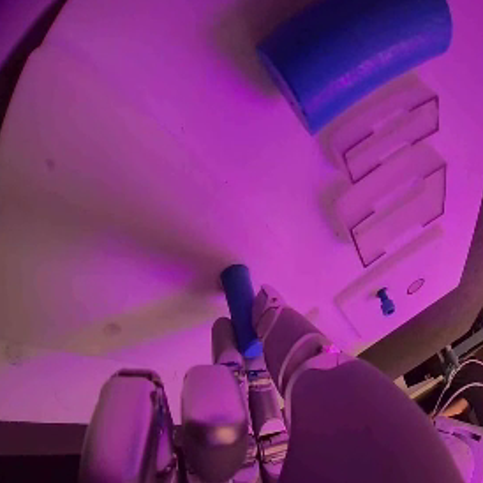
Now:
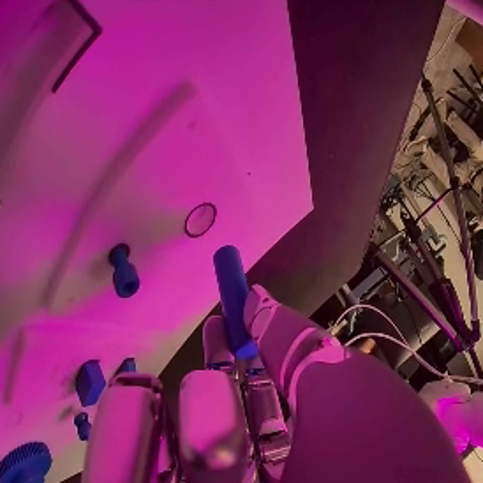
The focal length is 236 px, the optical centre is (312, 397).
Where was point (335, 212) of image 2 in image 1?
[468, 287]
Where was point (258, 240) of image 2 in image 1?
[425, 300]
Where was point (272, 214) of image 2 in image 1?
[438, 286]
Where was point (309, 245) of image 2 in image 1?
[446, 308]
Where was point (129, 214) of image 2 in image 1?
[393, 272]
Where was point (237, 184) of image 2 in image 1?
[432, 268]
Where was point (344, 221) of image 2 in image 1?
[471, 293]
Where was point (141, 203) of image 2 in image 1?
[399, 269]
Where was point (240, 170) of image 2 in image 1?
[437, 262]
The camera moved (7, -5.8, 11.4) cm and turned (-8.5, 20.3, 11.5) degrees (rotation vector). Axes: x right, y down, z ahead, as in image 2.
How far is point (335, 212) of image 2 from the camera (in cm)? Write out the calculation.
Same point in image 1: (468, 287)
Lens distortion: too large to triangulate
Estimated depth: about 25.8 cm
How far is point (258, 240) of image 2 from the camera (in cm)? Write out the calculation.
Same point in image 1: (425, 300)
Lens distortion: too large to triangulate
Estimated depth: about 19.5 cm
